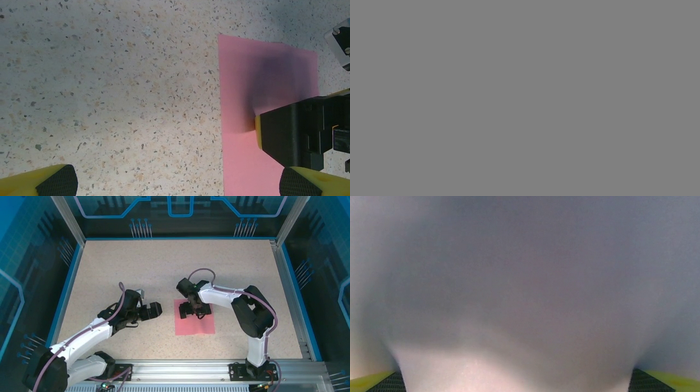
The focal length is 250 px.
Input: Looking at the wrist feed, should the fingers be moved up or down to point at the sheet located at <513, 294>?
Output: up
